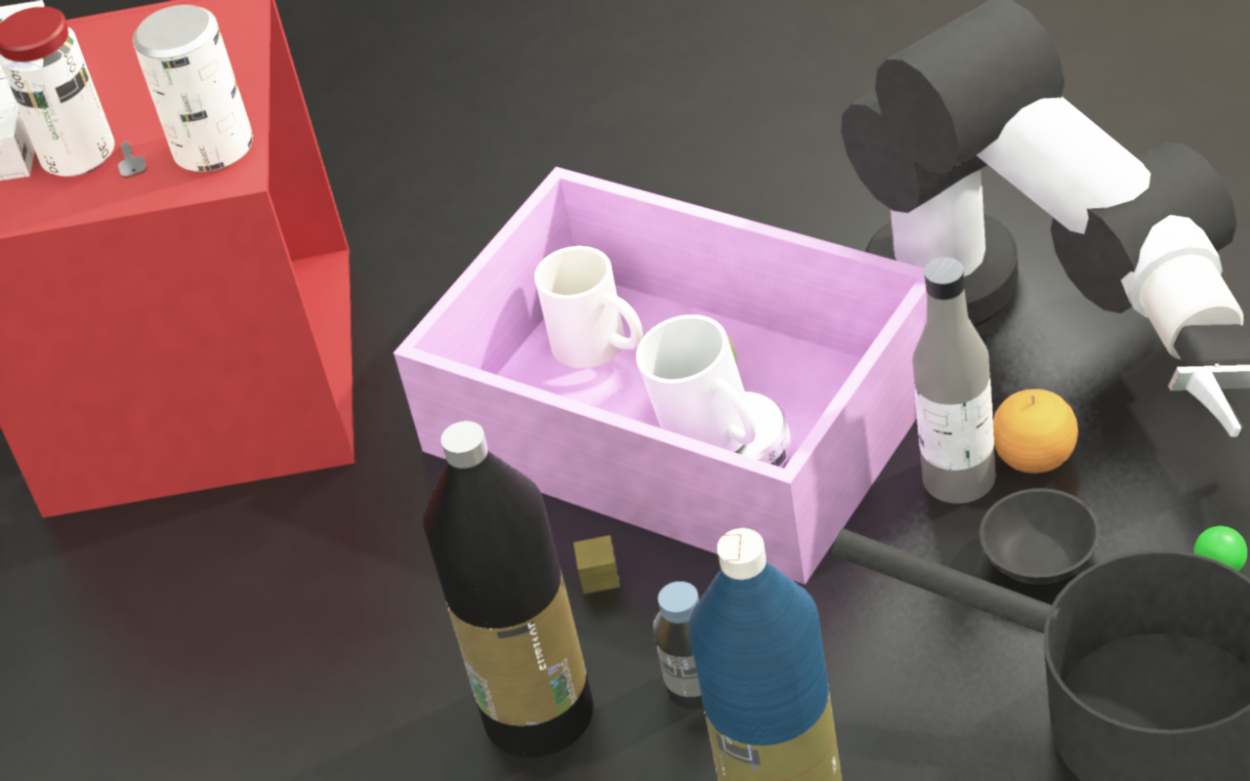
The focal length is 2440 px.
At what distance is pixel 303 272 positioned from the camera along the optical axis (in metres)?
2.327

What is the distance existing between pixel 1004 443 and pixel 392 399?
1.832 ft

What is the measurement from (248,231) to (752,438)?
1.436 ft

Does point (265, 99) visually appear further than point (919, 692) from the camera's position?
Yes

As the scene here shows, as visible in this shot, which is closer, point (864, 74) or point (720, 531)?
point (720, 531)

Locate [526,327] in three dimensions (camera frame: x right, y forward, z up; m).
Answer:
(-0.089, 2.213, 0.057)

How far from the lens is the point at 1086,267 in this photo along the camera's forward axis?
6.701 ft

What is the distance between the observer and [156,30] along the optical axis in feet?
6.200

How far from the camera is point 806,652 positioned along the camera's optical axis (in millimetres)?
1621

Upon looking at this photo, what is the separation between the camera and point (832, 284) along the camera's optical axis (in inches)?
82.37

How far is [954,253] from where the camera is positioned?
2123mm

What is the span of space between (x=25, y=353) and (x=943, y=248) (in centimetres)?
78.4

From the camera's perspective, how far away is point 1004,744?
182.6cm

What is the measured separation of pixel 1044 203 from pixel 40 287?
0.821m

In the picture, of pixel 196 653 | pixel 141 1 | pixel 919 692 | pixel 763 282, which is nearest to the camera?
pixel 919 692

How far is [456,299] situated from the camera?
209.7 cm

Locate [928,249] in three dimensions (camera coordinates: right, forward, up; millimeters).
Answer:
(263, 2119, 123)
